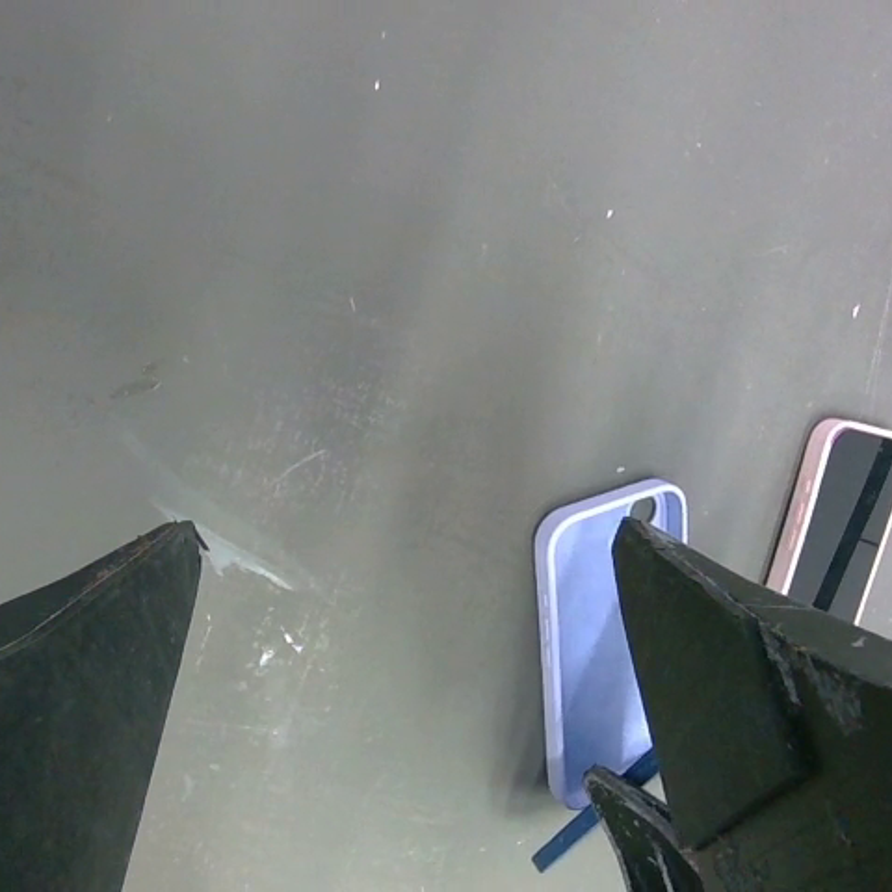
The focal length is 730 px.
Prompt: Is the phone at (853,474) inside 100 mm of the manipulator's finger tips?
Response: nope

